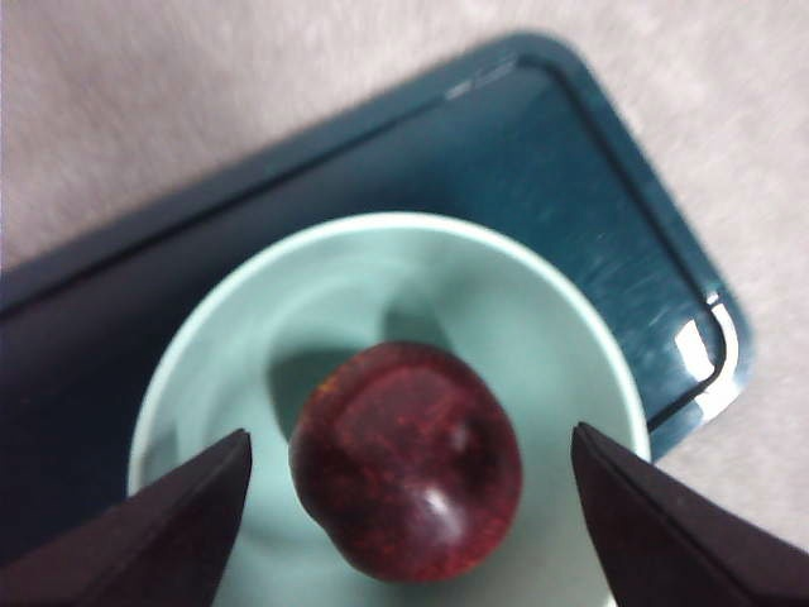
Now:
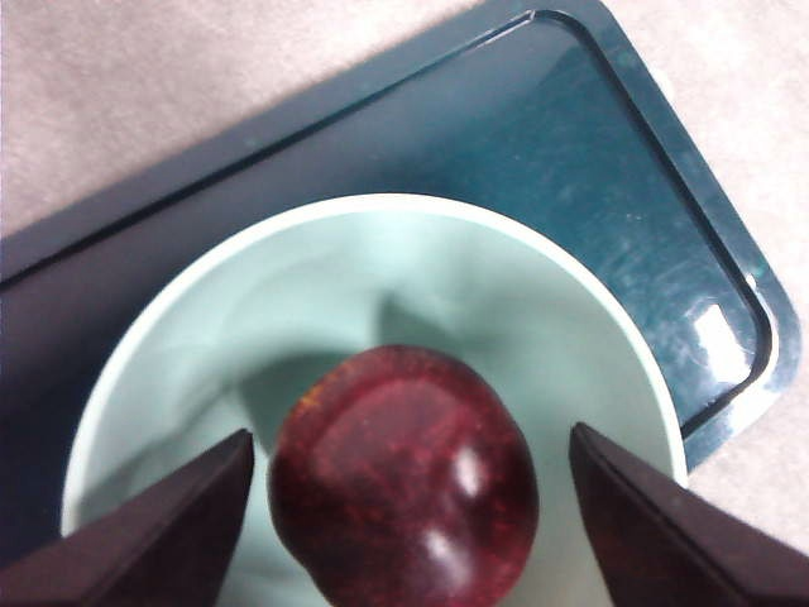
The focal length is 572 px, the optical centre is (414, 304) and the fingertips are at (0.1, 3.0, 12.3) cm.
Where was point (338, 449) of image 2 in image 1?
[356, 423]
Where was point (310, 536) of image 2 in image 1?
[329, 500]
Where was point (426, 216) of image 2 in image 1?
[423, 232]
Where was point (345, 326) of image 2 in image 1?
[351, 327]
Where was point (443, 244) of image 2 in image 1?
[438, 256]
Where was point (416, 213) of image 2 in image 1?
[415, 230]
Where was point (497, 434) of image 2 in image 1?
[487, 412]
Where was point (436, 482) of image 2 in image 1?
[438, 450]
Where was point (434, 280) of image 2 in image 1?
[431, 285]
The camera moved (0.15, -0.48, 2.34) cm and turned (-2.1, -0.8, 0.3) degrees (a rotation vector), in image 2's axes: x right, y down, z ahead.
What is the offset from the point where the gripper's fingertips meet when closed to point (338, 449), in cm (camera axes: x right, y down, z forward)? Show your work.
In image 1: (356, 423)
Lens distortion: small
Without the rotation = (356, 423) rotated by (2.1, 0.8, -0.3) degrees = (365, 401)
Shift in y = 401 − 449 = -48 px
Pixels from centre = 401 − 304 = 97 px
Depth = (focal length × move down − pixels from centre × move ahead) / shift = (572 × (-0.48) − 97 × 2.34) / (-48) = (-274.56 − 226.98) / (-48) = -501.54 / (-48) = 10.4 cm
Right of the camera = (x − centre x) × depth / focal length = (338 − 414) × 10.4 / 572 = -1.4 cm
Down from the camera = (y − centre y) × depth / focal length = (449 − 304) × 10.4 / 572 = 2.6 cm
Offset = (right, down, depth) − fingertips = (-1.4, 2.6, 10.4) − (0.1, 3.0, 12.3) = (-1.5, -0.4, -1.9) cm
Between the fingers? yes
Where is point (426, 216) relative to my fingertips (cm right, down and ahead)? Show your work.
In image 1: (423, 232)
Lens distortion: small
Without the rotation = (423, 232) rotated by (2.1, 0.8, -0.3) degrees = (431, 211)
Shift in x = 431 − 426 = 5 px, too small to triangulate
Estimated depth ≈ 12.3 cm
Right of the camera = (x − centre x) × depth / focal length = (426 − 414) × 12.3 / 572 = 0.3 cm
Down from the camera = (y − centre y) × depth / focal length = (216 − 304) × 12.3 / 572 = -1.9 cm
Offset = (right, down, depth) − fingertips = (0.3, -1.9, 12.3) − (0.1, 3.0, 12.3) = (0.2, -4.9, 0.0) cm
Between the fingers? no
